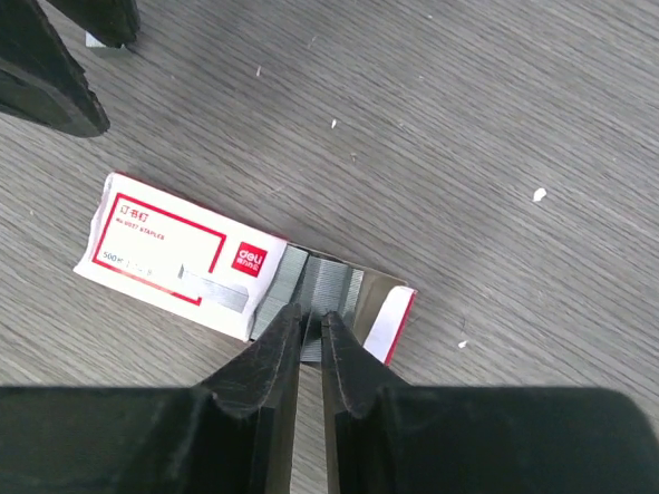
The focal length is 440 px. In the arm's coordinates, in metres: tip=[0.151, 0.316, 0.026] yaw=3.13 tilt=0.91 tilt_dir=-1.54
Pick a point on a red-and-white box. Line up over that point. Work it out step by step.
Red-and-white box: pixel (171, 262)
Going straight down, the gripper lands at: (310, 318)
Gap right in the image ~ -0.049 m
Gap up in the image ~ 0.019 m
Image right, in the arm's axes = (cos(yaw), sin(yaw)) = (cos(3.13), sin(3.13)) = (-1.000, 0.012)
Image up, in the arm's axes = (-sin(yaw), cos(yaw)) = (-0.012, -1.000)
Move = gap right * image right + gap up * image up = -0.049 * (-1.000, 0.012) + 0.019 * (-0.012, -1.000) = (0.049, -0.020) m
Target = tip + move = (0.151, 0.316) + (0.049, -0.020) = (0.200, 0.296) m
Distance to move = sqrt(0.049**2 + (-0.020)**2) = 0.053 m
Lined up before moving (within 0.02 m)? 0.053 >= 0.02, so no
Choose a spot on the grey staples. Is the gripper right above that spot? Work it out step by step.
Grey staples: pixel (321, 292)
Going straight down, the gripper lands at: (310, 318)
Gap right in the image ~ 0.004 m
Gap up in the image ~ 0.009 m
Image right, in the arm's axes = (cos(yaw), sin(yaw)) = (cos(3.13), sin(3.13)) = (-1.000, 0.012)
Image up, in the arm's axes = (-sin(yaw), cos(yaw)) = (-0.012, -1.000)
Move = gap right * image right + gap up * image up = 0.004 * (-1.000, 0.012) + 0.009 * (-0.012, -1.000) = (-0.004, -0.009) m
Target = tip + move = (0.151, 0.316) + (-0.004, -0.009) = (0.147, 0.307) m
Distance to move = sqrt((-0.004)**2 + (-0.009)**2) = 0.010 m
Lined up (within 0.02 m)? 0.010 < 0.02, so yes
